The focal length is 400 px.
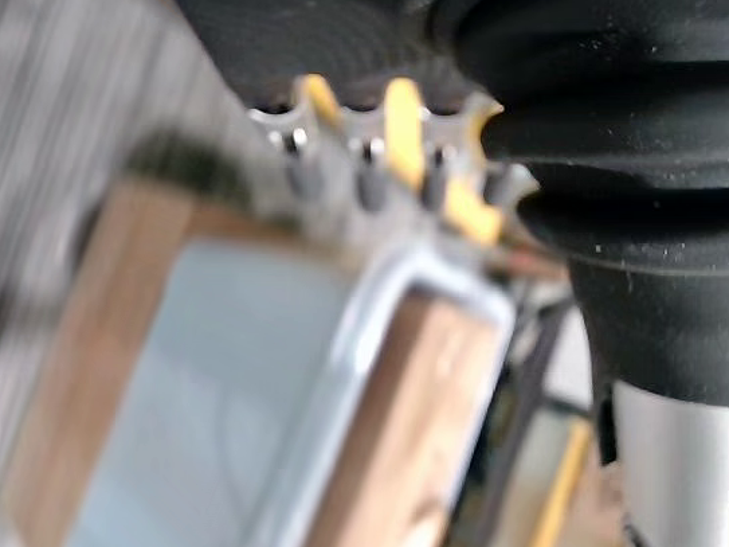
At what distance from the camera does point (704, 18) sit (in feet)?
0.159

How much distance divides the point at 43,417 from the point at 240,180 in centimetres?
45.0

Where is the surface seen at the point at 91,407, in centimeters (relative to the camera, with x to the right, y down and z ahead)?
(-30.2, 15.0, 46.6)

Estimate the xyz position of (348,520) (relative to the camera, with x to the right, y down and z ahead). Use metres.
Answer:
(-0.012, 0.198, 0.320)

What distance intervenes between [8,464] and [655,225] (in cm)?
70.4

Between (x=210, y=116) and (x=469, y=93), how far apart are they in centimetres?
66.2

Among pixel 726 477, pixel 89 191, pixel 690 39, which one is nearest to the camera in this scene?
pixel 690 39

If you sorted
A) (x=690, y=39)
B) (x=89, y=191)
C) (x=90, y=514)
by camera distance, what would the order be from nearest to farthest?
(x=690, y=39), (x=90, y=514), (x=89, y=191)

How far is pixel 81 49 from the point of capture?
1.695ft

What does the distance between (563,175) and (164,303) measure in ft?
1.503

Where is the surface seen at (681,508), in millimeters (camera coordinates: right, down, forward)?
(82, 61, 98)

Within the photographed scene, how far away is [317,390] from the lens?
11.76 inches

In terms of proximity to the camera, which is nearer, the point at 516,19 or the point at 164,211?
the point at 516,19

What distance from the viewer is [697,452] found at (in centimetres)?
9.2

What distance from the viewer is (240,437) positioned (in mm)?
340

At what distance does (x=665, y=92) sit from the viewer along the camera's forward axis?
4.8cm

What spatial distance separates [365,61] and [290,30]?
17 mm

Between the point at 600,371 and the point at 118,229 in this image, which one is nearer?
the point at 600,371

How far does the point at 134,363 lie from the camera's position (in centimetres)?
45.0

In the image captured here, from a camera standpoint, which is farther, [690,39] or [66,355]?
[66,355]

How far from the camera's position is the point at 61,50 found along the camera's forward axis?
0.502 metres

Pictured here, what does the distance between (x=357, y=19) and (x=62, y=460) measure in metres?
0.579

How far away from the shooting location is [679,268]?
0.063 metres
